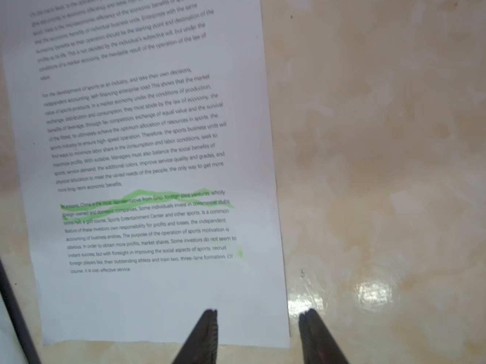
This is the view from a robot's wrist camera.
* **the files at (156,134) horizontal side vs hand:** left
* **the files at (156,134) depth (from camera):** 18 centimeters
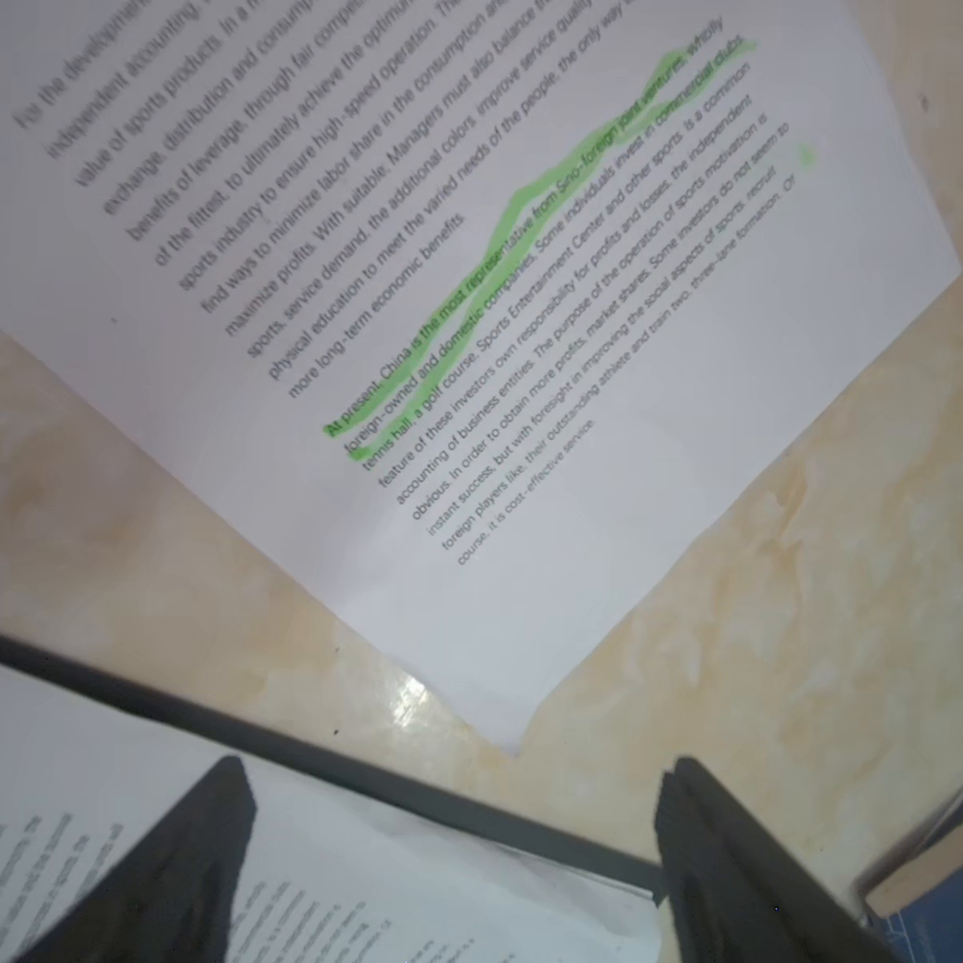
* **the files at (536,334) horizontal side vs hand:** right
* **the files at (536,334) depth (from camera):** 15 centimeters
